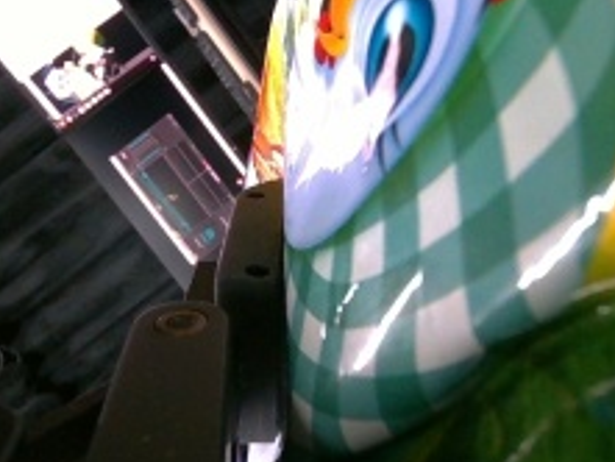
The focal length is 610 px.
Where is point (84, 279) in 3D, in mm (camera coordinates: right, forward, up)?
(-796, 2177, -175)

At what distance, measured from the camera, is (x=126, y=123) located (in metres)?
1.752

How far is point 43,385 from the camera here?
7.223 feet

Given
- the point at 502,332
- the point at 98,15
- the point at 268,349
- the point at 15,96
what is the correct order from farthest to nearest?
1. the point at 15,96
2. the point at 98,15
3. the point at 268,349
4. the point at 502,332

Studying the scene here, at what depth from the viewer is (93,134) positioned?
5.790 feet

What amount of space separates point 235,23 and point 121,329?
142.2 centimetres

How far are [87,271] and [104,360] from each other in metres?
0.331

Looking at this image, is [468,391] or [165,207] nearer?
[468,391]

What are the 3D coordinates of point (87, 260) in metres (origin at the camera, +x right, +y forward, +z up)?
(-0.783, 2.171, -0.105)

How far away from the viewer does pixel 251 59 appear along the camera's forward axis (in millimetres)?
1140

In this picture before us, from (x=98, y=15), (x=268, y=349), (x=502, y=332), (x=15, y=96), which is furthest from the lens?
(x=15, y=96)

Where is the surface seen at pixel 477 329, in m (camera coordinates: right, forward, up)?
(0.018, 0.063, -0.010)

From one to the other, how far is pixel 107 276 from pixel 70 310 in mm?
179

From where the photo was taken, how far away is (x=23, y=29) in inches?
68.19

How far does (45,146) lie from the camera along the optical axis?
2128mm

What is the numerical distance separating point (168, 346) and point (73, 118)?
1.825 metres

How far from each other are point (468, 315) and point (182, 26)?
2.071 metres

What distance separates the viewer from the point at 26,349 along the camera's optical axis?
218.8cm

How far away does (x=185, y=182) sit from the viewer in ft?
5.740

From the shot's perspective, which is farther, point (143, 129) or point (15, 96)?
point (15, 96)

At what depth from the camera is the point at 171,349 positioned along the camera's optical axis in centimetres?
8.1

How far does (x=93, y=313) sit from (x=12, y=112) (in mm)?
755

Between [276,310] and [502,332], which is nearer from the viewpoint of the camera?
[502,332]
